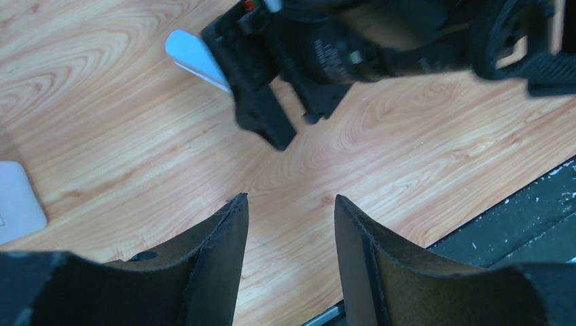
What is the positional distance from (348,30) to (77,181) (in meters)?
0.308

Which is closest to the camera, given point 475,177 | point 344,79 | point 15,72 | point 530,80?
point 530,80

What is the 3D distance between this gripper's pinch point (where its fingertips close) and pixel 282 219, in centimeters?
19.3

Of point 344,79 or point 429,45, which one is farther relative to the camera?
point 344,79

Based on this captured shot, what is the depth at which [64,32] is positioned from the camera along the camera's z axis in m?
0.297

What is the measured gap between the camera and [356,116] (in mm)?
343

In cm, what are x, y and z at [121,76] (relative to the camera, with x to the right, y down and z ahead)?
(-18.0, -9.4, 30.6)

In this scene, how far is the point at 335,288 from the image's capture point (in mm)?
349

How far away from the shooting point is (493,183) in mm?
371

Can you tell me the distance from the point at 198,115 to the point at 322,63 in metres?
0.182

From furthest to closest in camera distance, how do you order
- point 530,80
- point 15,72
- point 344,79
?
1. point 15,72
2. point 344,79
3. point 530,80

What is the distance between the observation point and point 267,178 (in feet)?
1.090

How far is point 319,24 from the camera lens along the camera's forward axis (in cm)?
17.2

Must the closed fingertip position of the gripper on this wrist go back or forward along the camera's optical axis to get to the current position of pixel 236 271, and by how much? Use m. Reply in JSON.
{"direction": "back", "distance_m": 0.036}

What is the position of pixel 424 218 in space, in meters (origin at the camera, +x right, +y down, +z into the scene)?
(0.161, 0.065, 0.360)

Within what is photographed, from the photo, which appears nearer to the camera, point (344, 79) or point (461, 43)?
point (461, 43)

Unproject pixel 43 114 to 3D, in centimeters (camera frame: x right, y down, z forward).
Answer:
(-25.6, -5.3, 29.8)

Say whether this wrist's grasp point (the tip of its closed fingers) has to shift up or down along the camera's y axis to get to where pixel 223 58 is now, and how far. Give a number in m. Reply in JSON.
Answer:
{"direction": "up", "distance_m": 0.084}

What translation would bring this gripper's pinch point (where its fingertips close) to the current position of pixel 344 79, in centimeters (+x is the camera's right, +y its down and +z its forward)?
(3.4, -7.3, 3.9)

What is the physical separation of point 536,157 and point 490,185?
0.074 meters

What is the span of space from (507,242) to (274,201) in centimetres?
30.5

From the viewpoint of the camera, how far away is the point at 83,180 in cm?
30.6

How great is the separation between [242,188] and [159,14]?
20.5 centimetres

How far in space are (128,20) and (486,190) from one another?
461 millimetres

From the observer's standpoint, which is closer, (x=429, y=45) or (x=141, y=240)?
(x=429, y=45)

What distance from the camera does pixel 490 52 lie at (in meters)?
0.120

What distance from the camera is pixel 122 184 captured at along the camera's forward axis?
0.311 meters
